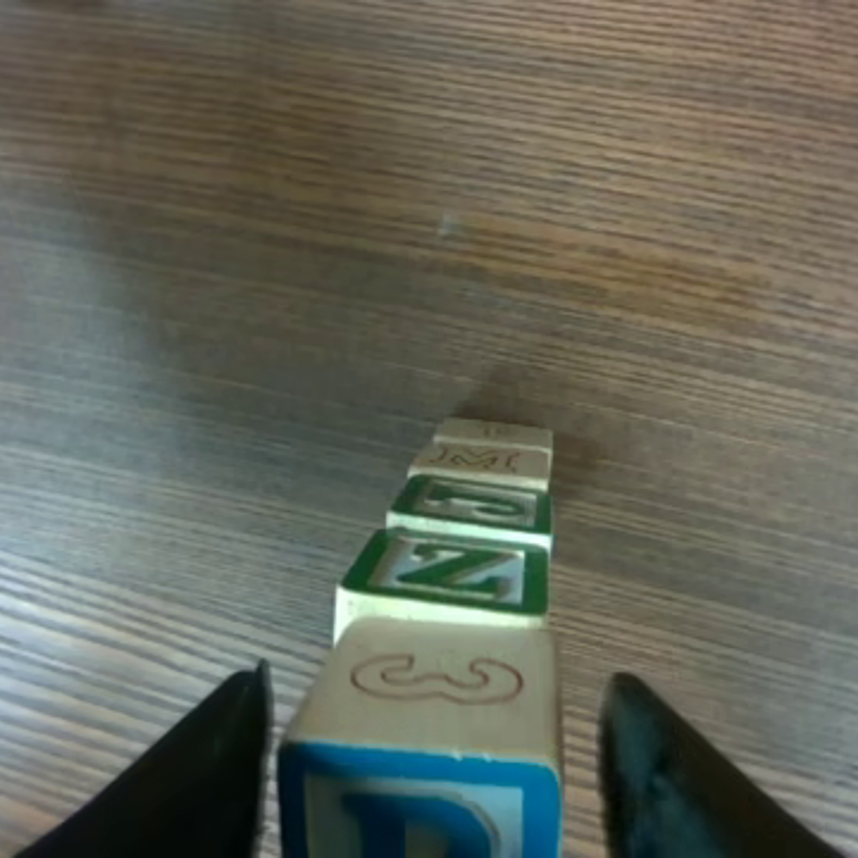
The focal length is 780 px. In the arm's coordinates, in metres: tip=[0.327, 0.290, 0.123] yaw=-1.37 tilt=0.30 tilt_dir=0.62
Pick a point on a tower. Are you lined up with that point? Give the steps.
Tower: pixel (425, 625)
Going straight down, the gripper lands at: (434, 711)
Gap right in the image ≈ -0.003 m
Gap up in the image ≈ 0.006 m
Image right, in the arm's axes = (cos(yaw), sin(yaw)) = (cos(-1.37), sin(-1.37)) = (0.199, -0.980)
Image up, in the arm's axes = (-sin(yaw), cos(yaw)) = (0.980, 0.199)
Move = gap right * image right + gap up * image up = -0.003 * (0.199, -0.980) + 0.006 * (0.980, 0.199) = (0.005, 0.004) m
Target = tip + move = (0.327, 0.290) + (0.005, 0.004) = (0.332, 0.294) m
Distance to move = sqrt(0.005^2 + 0.004^2) = 0.006 m
Lined up (within 0.02 m)? 0.006 < 0.02, so yes
